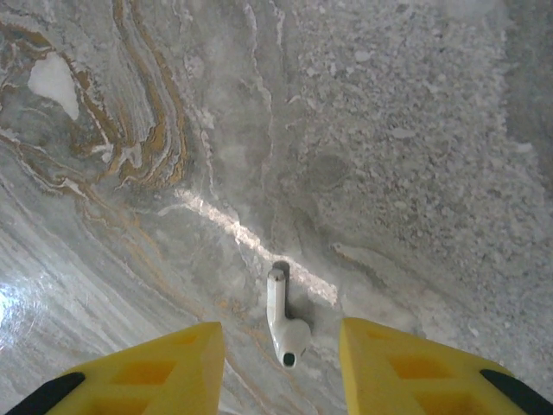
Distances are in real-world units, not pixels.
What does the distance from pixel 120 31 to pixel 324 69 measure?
0.210ft

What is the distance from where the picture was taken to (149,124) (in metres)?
0.11

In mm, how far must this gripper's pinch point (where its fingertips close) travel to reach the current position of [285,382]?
54

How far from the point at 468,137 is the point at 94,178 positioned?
0.406 ft

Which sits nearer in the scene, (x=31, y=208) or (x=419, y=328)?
(x=419, y=328)

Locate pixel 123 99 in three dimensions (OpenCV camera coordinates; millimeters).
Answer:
(-51, -35, 110)

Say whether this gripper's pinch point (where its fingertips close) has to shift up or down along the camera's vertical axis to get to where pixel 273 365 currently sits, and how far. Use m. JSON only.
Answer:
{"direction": "down", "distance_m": 0.027}

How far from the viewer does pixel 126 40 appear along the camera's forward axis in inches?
4.04

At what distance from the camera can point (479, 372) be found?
62 millimetres

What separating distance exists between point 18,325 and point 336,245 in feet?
0.56

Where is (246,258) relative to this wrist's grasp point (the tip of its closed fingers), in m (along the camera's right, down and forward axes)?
(-0.012, -0.017, 0.026)

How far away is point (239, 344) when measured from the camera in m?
0.13

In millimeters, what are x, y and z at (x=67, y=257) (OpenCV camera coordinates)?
(-90, 21, 143)

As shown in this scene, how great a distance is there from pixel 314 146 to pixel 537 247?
0.223 ft

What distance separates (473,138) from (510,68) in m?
0.02

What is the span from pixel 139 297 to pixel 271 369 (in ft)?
0.20

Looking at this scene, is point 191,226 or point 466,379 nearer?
point 466,379

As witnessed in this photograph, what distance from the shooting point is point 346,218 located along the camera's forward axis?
10.4 centimetres

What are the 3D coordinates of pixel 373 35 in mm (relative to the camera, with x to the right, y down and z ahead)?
(24, -44, 85)

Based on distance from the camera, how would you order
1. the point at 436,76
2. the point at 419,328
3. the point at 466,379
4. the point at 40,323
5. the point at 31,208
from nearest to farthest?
the point at 466,379 → the point at 436,76 → the point at 419,328 → the point at 31,208 → the point at 40,323

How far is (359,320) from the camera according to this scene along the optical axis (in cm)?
8.8

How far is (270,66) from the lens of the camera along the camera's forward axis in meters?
0.09

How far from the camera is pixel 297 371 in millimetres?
131

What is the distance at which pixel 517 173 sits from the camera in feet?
0.29

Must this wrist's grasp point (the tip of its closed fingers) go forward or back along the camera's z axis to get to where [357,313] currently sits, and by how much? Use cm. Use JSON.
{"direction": "forward", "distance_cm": 2.1}

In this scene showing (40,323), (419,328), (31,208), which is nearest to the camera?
(419,328)

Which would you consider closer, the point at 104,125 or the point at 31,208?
the point at 104,125
